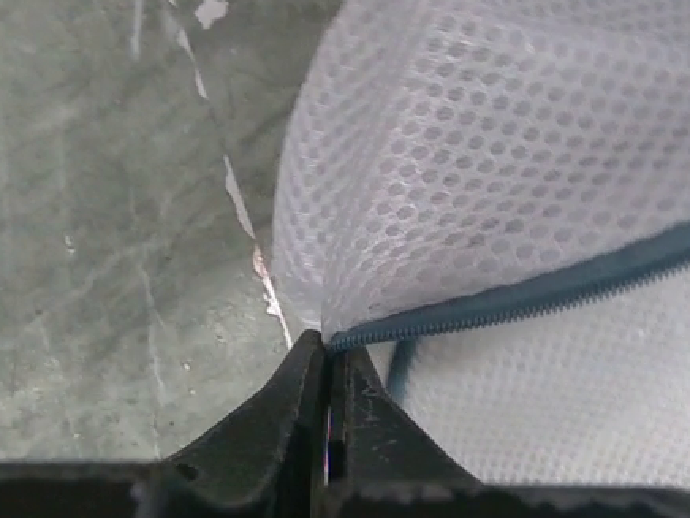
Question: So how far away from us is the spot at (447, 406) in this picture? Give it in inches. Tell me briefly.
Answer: Looks like 6.9 inches.

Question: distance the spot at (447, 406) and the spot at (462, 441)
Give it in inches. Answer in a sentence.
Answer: I'd say 0.4 inches.

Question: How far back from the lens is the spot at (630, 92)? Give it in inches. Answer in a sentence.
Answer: That's 4.7 inches.

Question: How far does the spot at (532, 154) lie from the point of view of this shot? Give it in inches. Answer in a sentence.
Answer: I'd estimate 4.8 inches.

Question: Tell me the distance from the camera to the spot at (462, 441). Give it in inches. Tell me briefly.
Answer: Estimated at 7.0 inches.

